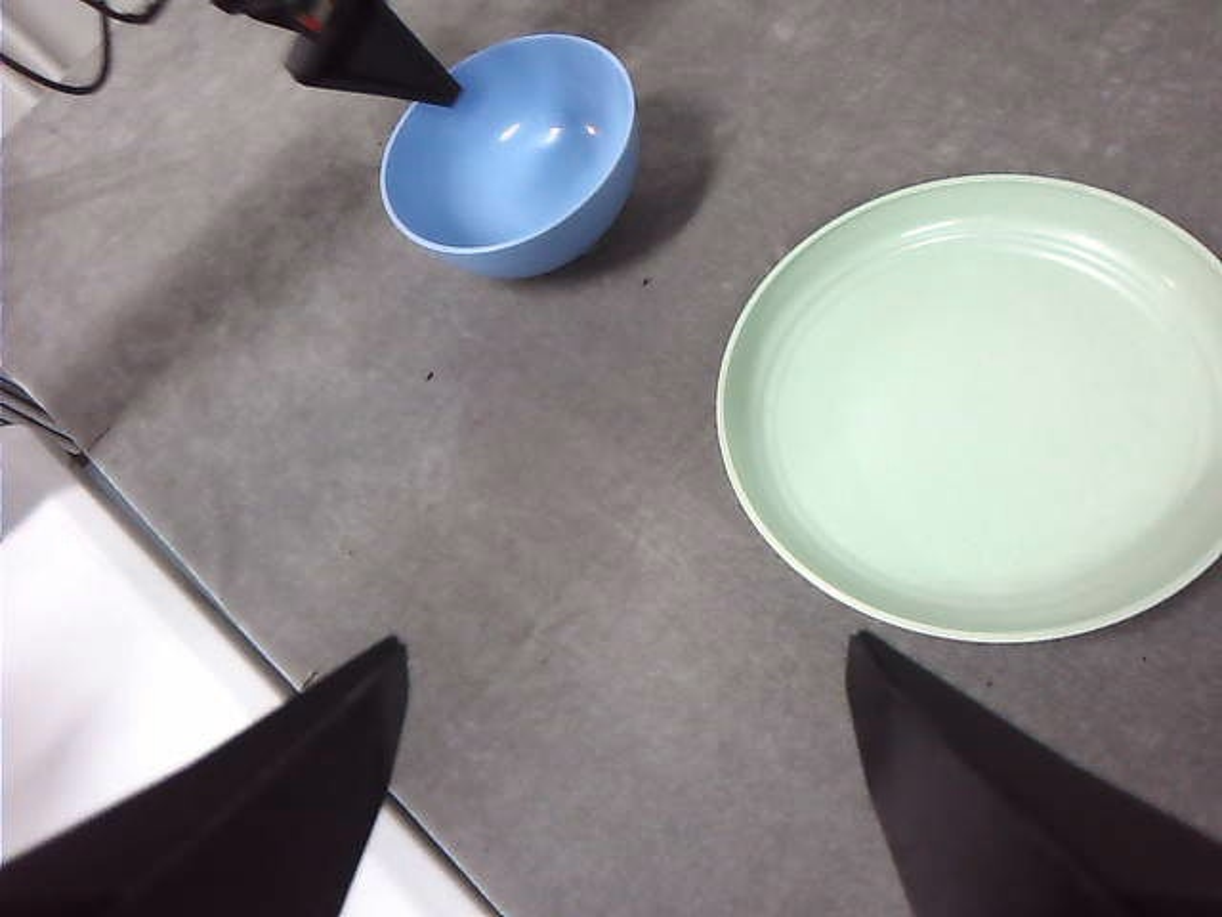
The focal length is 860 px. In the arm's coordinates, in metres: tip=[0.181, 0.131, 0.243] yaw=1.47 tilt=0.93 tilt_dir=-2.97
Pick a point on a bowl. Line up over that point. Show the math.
Bowl: at (514, 153)
Going straight down, the gripper lands at: (827, 830)
Offset right in the picture ≈ -0.132 m
Offset up in the picture ≈ 0.345 m
Picture right, in the arm's axes = (cos(yaw), sin(yaw)) = (cos(1.47), sin(1.47)) = (0.101, 0.995)
Picture up, in the arm's axes = (-sin(yaw), cos(yaw)) = (-0.995, 0.101)
Move = offset right × picture right + offset up × picture up = -0.132 × (0.101, 0.995) + 0.345 × (-0.995, 0.101) = (-0.357, -0.096) m
Target = tip + move = (0.181, 0.131) + (-0.357, -0.096) = (-0.176, 0.035) m
Distance to move = √((-0.357)² + (-0.096)²) = 0.370 m
Lined up already (within 0.02 m)? 0.370 ≥ 0.02, so no
